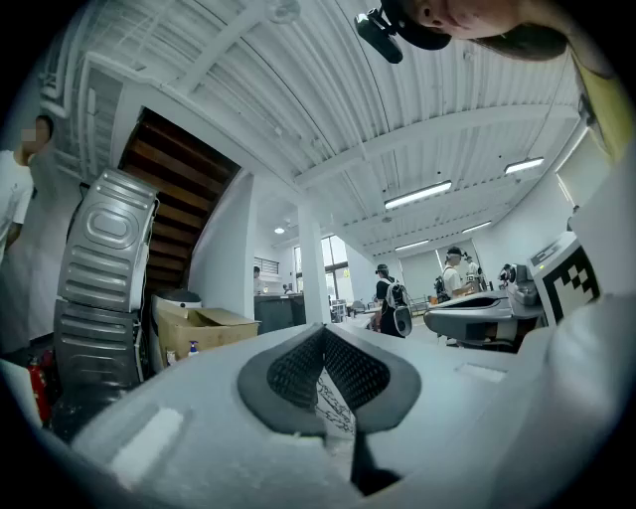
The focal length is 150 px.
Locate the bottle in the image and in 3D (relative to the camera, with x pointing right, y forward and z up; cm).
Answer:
(193, 349), at (-60.1, 50.7, -46.3)

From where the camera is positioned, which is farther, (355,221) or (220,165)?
(355,221)

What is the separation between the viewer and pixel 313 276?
6.145ft

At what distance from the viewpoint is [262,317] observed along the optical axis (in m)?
1.35

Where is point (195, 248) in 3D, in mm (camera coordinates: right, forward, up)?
(-2186, 2180, 67)

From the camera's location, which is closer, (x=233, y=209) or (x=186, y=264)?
(x=233, y=209)

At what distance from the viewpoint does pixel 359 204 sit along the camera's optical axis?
282.5cm

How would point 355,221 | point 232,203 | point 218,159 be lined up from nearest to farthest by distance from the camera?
point 218,159 → point 232,203 → point 355,221

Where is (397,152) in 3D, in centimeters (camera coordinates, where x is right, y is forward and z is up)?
(103.7, 168.9, 134.9)

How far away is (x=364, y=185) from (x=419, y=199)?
58.02 inches

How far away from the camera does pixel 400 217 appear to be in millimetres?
3053

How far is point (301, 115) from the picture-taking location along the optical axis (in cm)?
120.9

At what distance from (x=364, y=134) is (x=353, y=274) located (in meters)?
4.07

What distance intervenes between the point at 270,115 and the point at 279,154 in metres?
0.49

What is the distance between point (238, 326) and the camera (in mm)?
800

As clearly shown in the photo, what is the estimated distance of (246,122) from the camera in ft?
3.75

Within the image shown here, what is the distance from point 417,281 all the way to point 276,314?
5.15 metres

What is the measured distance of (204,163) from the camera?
1266 mm
